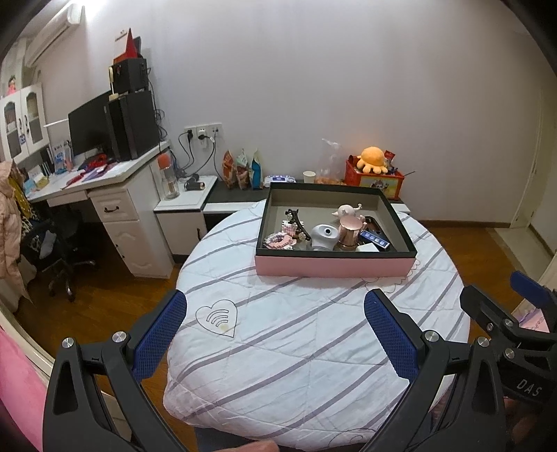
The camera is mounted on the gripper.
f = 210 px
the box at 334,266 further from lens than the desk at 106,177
Nope.

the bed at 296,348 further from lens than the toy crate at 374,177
Nope.

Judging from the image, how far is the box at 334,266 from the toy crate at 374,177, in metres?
About 0.965m apart.

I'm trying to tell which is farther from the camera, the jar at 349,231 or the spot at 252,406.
The jar at 349,231 is the more distant one.

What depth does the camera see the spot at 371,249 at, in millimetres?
Roughly 371mm from the viewpoint.

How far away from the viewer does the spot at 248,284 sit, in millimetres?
Roughly 348mm from the viewpoint.

